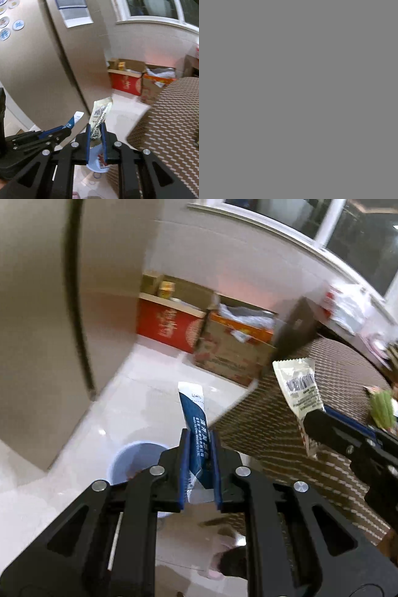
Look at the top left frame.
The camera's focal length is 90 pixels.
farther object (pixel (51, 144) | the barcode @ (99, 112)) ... The barcode @ (99, 112)
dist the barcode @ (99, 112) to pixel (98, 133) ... 4.1 cm
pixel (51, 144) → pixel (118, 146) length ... 9.3 cm
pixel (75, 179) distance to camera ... 59.6 cm
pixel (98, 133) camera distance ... 12.7 cm
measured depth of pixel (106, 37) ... 111.6 cm
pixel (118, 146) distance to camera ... 7.4 cm
